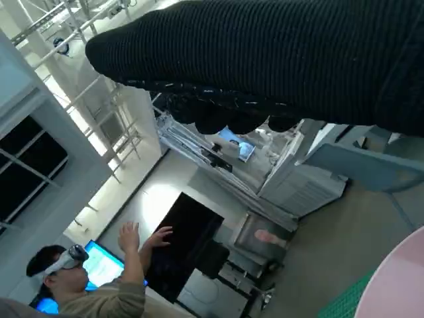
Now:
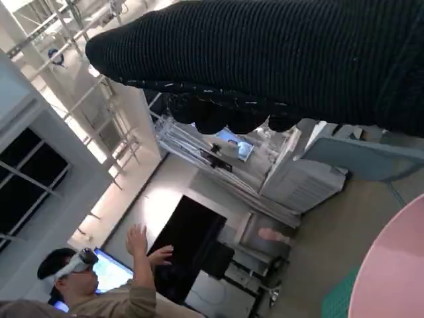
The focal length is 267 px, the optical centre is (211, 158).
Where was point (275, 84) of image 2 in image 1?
on the gripper
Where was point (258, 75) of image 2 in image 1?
on the gripper
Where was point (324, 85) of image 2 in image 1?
on the gripper
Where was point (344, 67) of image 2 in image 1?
on the gripper
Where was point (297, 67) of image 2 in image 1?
on the gripper
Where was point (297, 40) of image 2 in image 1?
on the gripper
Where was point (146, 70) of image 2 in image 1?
on the gripper
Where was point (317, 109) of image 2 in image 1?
on the gripper
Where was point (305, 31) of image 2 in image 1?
on the gripper
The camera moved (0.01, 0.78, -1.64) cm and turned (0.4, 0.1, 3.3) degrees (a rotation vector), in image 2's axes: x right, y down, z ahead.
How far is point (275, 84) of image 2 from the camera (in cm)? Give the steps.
Match in image 1: it moves with the camera, so can't triangulate
Estimated depth: about 6.6 cm
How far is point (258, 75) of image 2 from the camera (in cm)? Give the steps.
Match in image 1: it moves with the camera, so can't triangulate
Estimated depth: about 6.7 cm
